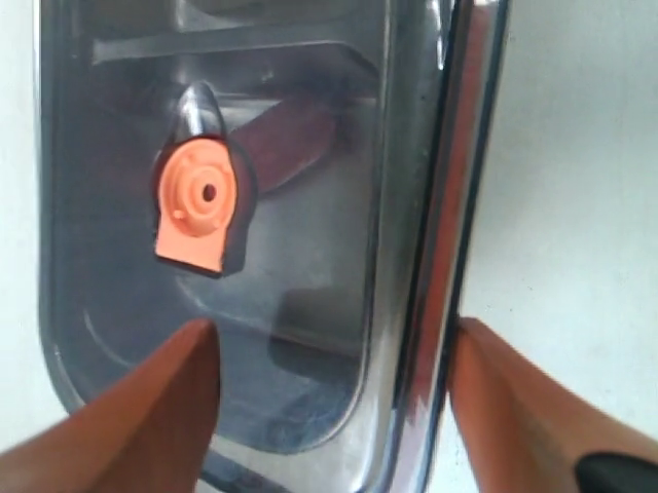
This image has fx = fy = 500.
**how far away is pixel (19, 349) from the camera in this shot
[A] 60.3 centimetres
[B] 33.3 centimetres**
[B] 33.3 centimetres

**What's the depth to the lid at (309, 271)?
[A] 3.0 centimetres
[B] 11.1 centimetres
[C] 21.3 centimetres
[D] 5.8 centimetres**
[C] 21.3 centimetres

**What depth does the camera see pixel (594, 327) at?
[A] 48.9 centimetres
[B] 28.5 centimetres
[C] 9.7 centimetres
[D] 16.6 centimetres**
[D] 16.6 centimetres

